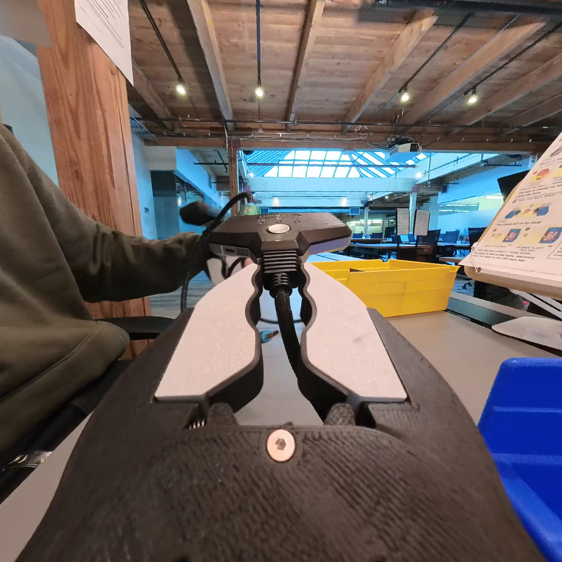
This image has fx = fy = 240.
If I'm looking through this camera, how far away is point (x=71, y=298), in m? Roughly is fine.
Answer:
0.32
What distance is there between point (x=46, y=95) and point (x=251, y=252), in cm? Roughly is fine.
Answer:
108
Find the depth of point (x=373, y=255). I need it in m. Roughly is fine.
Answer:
3.83
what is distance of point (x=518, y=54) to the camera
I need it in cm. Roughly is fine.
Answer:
333
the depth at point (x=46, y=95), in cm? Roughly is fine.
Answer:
74
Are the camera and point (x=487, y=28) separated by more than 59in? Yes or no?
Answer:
Yes
